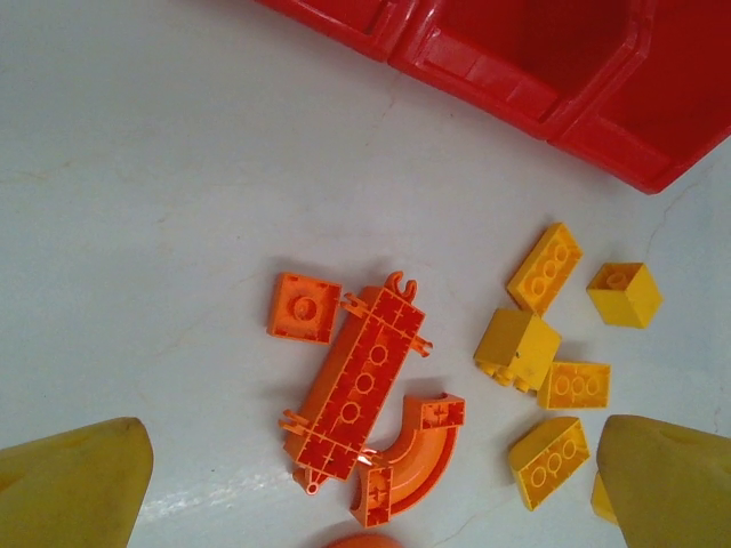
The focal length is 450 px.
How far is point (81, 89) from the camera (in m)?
0.189
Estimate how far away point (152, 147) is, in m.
0.202
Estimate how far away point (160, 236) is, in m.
0.204
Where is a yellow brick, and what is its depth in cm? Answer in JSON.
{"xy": [623, 290], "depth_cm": 31.7}
